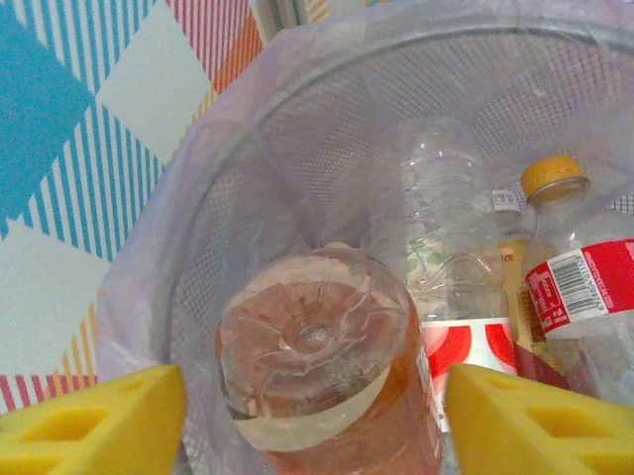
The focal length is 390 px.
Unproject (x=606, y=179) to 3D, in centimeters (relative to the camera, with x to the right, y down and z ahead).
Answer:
(14.9, -3.0, 19.4)

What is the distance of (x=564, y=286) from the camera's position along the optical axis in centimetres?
18.2

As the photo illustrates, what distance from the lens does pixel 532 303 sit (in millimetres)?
218

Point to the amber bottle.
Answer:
(317, 346)

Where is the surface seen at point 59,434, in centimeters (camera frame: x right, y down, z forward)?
(-4.6, 3.6, 7.0)

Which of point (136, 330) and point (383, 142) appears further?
point (383, 142)

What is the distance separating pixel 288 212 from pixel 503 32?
0.443ft

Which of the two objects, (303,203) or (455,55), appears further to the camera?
(303,203)

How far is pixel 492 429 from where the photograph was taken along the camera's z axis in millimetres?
70

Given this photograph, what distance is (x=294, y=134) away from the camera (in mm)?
180

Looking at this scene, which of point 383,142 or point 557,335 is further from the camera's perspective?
point 383,142

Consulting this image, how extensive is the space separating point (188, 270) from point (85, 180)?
15.1 centimetres

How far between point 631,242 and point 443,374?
0.102 m

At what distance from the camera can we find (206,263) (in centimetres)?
15.7

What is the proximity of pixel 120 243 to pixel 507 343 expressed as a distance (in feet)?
0.884

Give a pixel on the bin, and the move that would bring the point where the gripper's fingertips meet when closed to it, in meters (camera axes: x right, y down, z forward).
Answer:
[298, 139], offset (-0.007, -0.083, 0.092)

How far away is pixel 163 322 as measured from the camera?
13.6cm

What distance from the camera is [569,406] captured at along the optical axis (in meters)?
0.069

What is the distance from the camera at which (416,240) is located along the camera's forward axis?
20.3 centimetres
